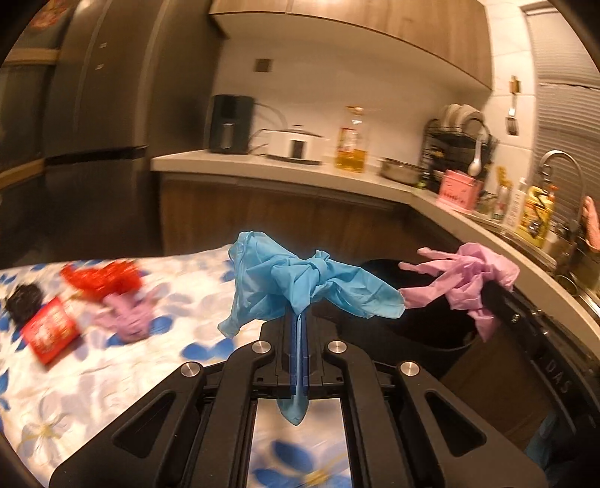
Q: Guess how far point (464, 208) is from the lens. Measure in millimetres. Digits only.
A: 698
Q: Is point (262, 181) at less than 2000 millimetres from the camera? True or false?
A: True
Q: What's the camera depth reading for point (231, 76)? Measure in millimetres. Digits only.
A: 1039
